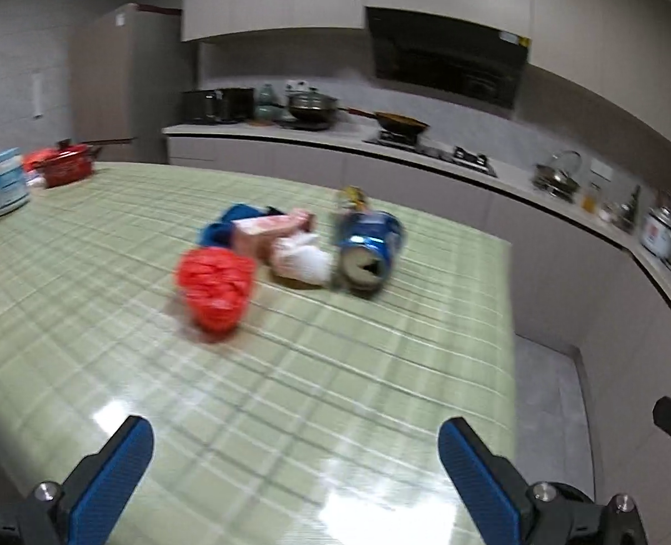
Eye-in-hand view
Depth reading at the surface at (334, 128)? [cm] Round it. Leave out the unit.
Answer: 207
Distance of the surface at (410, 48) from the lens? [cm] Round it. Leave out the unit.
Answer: 166
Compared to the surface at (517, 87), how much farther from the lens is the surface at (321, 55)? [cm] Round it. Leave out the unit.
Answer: 42
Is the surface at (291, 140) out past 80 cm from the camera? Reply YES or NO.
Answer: YES
